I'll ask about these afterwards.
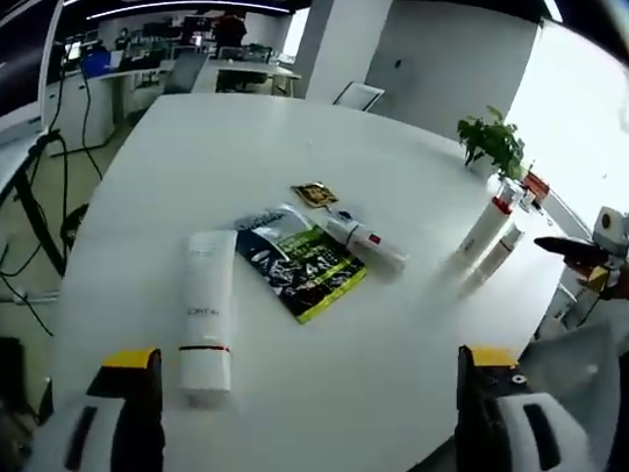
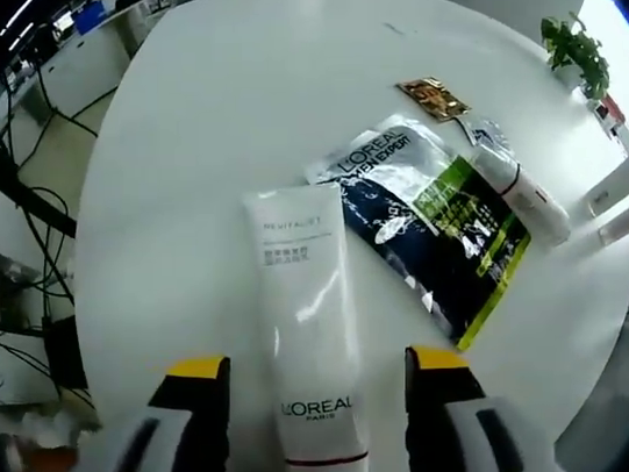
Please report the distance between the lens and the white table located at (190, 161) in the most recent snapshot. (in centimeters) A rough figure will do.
17 centimeters
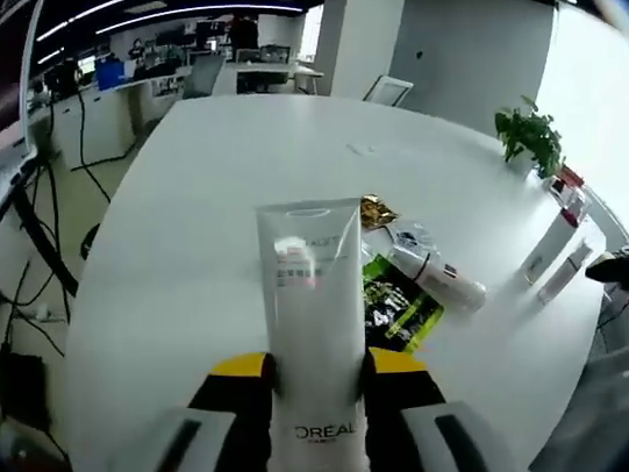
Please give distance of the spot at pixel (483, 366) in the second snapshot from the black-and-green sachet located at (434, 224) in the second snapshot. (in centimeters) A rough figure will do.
10 centimeters
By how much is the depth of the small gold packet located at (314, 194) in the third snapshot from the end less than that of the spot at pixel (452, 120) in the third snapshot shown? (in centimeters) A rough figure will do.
200 centimeters
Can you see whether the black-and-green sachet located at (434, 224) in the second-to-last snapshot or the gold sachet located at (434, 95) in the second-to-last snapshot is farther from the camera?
the gold sachet
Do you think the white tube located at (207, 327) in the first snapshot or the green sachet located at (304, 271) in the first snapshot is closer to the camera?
the white tube
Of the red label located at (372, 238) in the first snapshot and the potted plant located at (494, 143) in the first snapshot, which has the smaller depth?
the red label
